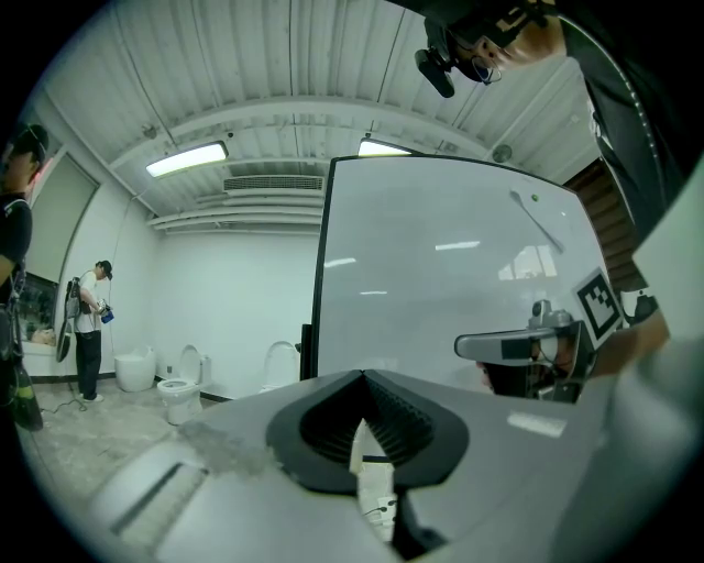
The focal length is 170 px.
1. What is the distance between the camera and pixel <442, 161>?
It's 1.5 feet away.
2. Find the difference in distance from the camera, pixel <234, 388> versus pixel <265, 146>.
0.9 feet, approximately.
3. Could you estimate how far pixel <282, 384> is from the camera?
That's 5.1 feet.
4. Could you check which is nearer to the camera, pixel <256, 174> or pixel <256, 140>?
It looks like pixel <256, 140> is nearer.
5. Between pixel <256, 140> and pixel <282, 384>, what's the distance?
That's roughly 8.5 feet.
6. How far from the camera would you say pixel <300, 201> is?
Depth: 5.8 feet.
